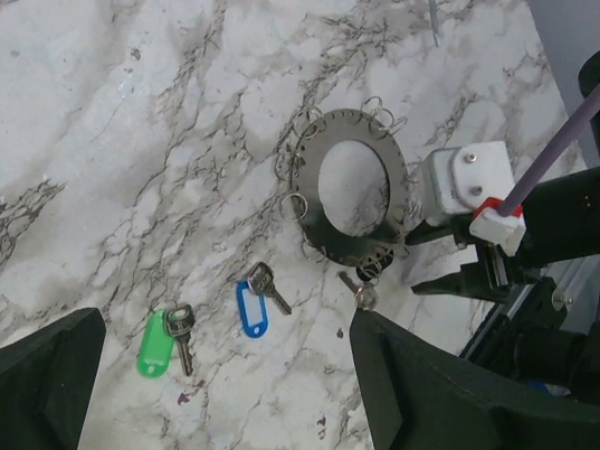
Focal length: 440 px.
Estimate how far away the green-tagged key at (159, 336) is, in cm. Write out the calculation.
True span ~ 4.6 cm
Endpoints: (149, 377), (165, 314)
Span in the image = sqrt((165 - 149)**2 + (377 - 314)**2) = 65 px
Distance from the camera = focal length * true span / span in the image = 440 * 4.6 / 65 = 31.1 cm
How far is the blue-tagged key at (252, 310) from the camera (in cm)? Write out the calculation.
True span ~ 4.6 cm
Endpoints: (246, 281), (258, 337)
Span in the image = sqrt((258 - 246)**2 + (337 - 281)**2) = 57 px
Distance from the camera = focal length * true span / span in the image = 440 * 4.6 / 57 = 35.5 cm
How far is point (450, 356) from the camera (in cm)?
10.1
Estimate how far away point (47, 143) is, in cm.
27.2
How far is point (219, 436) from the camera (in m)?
0.338
